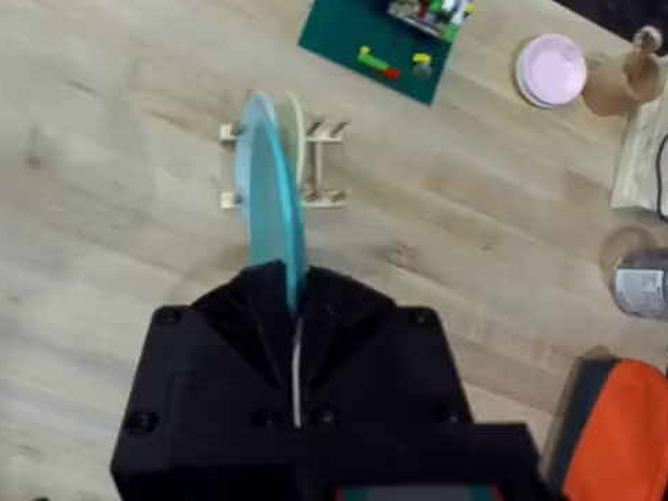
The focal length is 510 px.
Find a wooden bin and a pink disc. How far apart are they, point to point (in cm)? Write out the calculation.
Wooden bin: pixel (656, 132), depth ≈ 59.2 cm
Pink disc: pixel (553, 70), depth ≈ 58.3 cm
Difference across the image ≈ 14.3 cm
Depth difference = 59.2 - 58.3 = 0.9 cm
Total distance = sqrt(difference across the image^2 + depth difference^2) = sqrt(14.3^2 + 0.9^2) = 14.3 cm
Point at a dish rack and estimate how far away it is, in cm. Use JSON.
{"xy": [319, 177], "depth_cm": 52.9}
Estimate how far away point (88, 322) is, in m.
0.490
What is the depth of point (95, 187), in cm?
49.5
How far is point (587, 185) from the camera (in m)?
0.604
